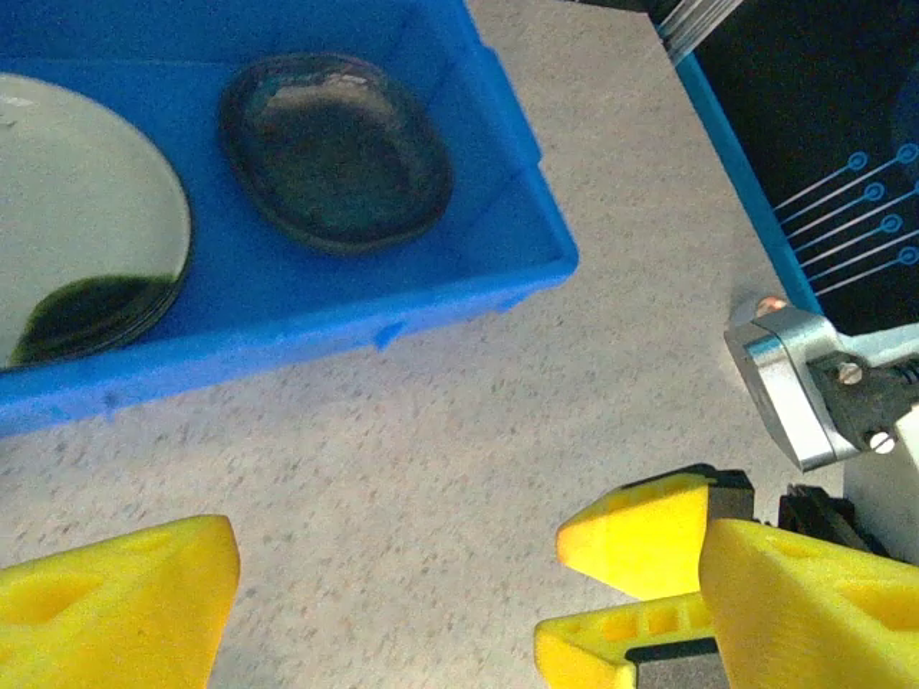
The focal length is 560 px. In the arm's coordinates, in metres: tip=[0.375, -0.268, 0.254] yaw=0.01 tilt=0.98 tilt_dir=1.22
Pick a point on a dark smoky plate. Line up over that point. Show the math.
Dark smoky plate: pixel (333, 152)
Spot straight below the gripper: (255, 575)
Gap right in the picture ≈ 0.007 m
Gap up in the picture ≈ 0.262 m
Picture right, in the arm's axes = (cos(yaw), sin(yaw)) = (cos(0.01), sin(0.01)) = (1.000, 0.010)
Picture up, in the arm's axes = (-sin(yaw), cos(yaw)) = (-0.010, 1.000)
Move = gap right · picture right + gap up · picture up = 0.007 · (1.000, 0.010) + 0.262 · (-0.010, 1.000) = (0.004, 0.262) m
Target = tip + move = (0.375, -0.268) + (0.004, 0.262) = (0.379, -0.006) m
Length of the move = √(0.004² + 0.262²) = 0.262 m
Lined up to begin with (within 0.02 m)? 0.262 ≥ 0.02, so no
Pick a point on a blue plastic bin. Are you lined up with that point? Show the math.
Blue plastic bin: pixel (476, 172)
Spot straight below the gripper: (255, 575)
Gap right in the picture ≈ 0.096 m
Gap up in the picture ≈ 0.252 m
Picture right, in the arm's axes = (cos(yaw), sin(yaw)) = (cos(0.01), sin(0.01)) = (1.000, 0.010)
Picture up, in the arm's axes = (-sin(yaw), cos(yaw)) = (-0.010, 1.000)
Move = gap right · picture right + gap up · picture up = 0.096 · (1.000, 0.010) + 0.252 · (-0.010, 1.000) = (0.093, 0.253) m
Target = tip + move = (0.375, -0.268) + (0.093, 0.253) = (0.468, -0.015) m
Length of the move = √(0.093² + 0.253²) = 0.270 m
Lined up (within 0.02 m)? 0.270 ≥ 0.02, so no
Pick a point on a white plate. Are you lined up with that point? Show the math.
White plate: pixel (72, 231)
Spot straight below the gripper: (255, 575)
Gap right in the picture ≈ -0.116 m
Gap up in the picture ≈ 0.155 m
Picture right, in the arm's axes = (cos(yaw), sin(yaw)) = (cos(0.01), sin(0.01)) = (1.000, 0.010)
Picture up, in the arm's axes = (-sin(yaw), cos(yaw)) = (-0.010, 1.000)
Move = gap right · picture right + gap up · picture up = -0.116 · (1.000, 0.010) + 0.155 · (-0.010, 1.000) = (-0.118, 0.154) m
Target = tip + move = (0.375, -0.268) + (-0.118, 0.154) = (0.257, -0.114) m
Length of the move = √((-0.118)² + 0.154²) = 0.194 m
Lined up (within 0.02 m)? 0.194 ≥ 0.02, so no
